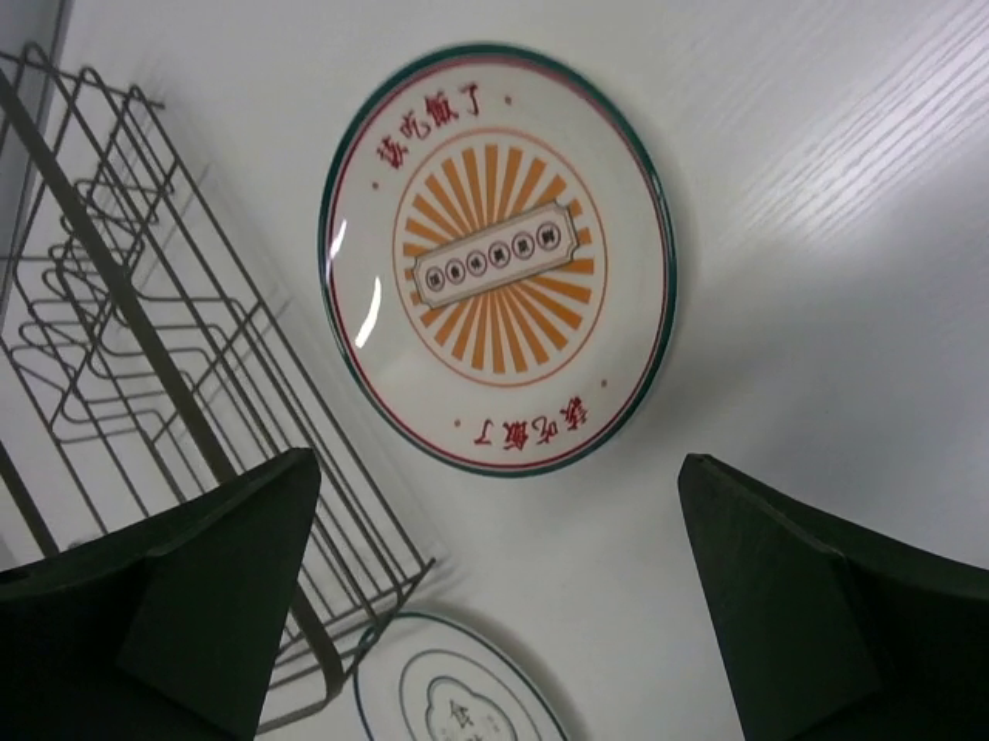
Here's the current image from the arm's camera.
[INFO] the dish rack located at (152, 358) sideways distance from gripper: Left: 164 mm.
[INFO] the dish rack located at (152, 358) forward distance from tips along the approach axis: 115 mm.
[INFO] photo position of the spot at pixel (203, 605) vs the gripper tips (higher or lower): Lower.
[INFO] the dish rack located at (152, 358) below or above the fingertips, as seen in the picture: Above.
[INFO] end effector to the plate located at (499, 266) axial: 156 mm.
